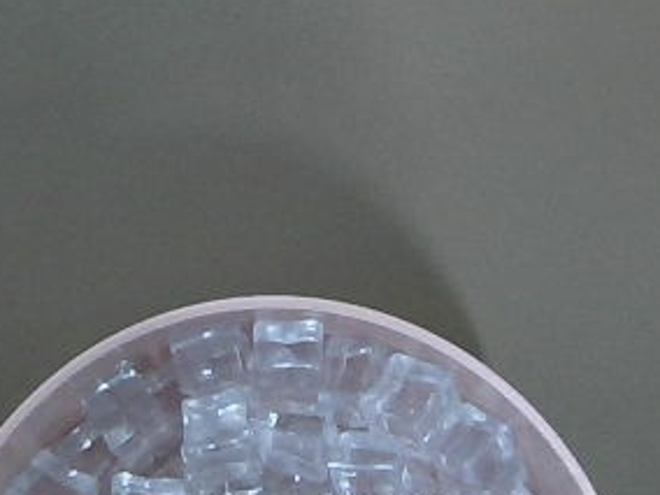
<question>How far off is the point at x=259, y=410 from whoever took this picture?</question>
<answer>33.6 cm</answer>
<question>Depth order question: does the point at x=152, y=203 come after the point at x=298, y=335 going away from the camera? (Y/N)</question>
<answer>Y</answer>
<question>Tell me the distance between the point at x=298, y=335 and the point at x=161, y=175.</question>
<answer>10.1 cm</answer>
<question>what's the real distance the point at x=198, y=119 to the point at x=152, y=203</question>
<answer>3.6 cm</answer>
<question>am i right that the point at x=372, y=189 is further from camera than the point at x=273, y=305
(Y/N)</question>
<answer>Y</answer>
